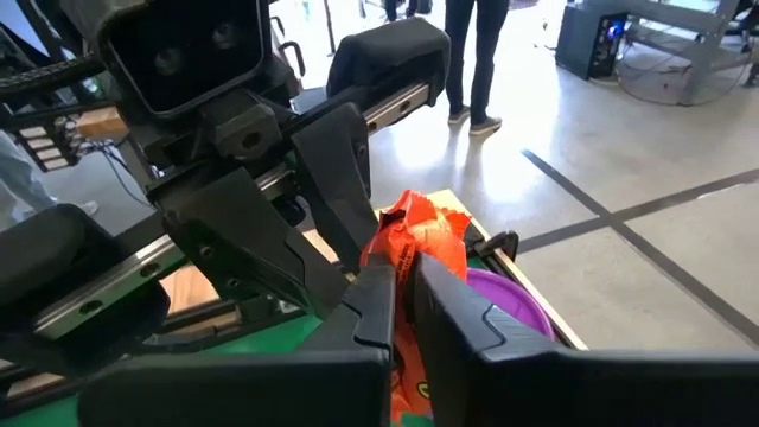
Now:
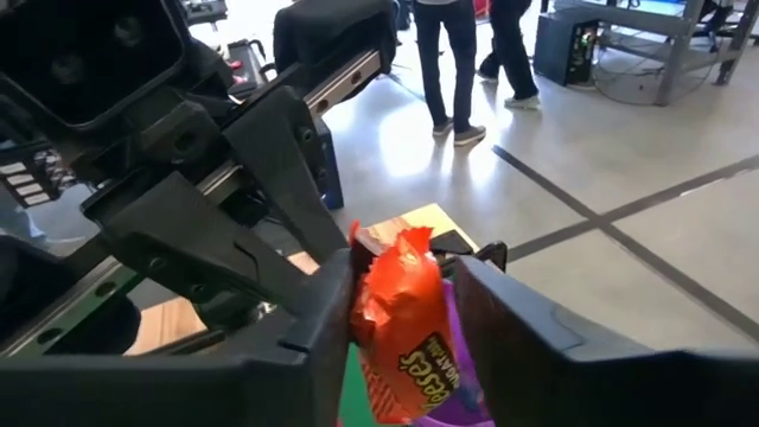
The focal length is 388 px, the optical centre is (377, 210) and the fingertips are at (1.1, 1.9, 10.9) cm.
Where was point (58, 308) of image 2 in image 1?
[104, 282]
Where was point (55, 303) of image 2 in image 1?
[101, 276]
